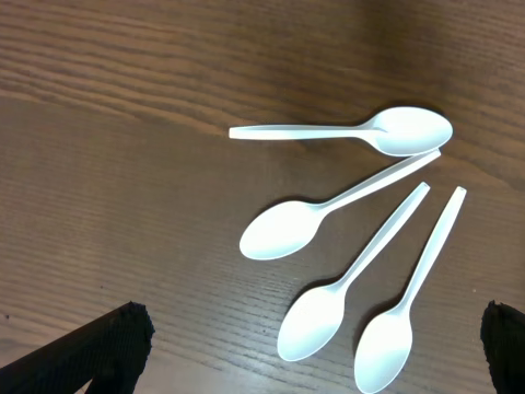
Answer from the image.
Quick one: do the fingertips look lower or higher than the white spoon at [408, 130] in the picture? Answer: lower
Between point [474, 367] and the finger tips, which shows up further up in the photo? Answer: the finger tips
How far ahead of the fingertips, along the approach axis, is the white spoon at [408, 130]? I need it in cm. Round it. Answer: 19 cm
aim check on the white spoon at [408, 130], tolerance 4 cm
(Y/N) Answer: N
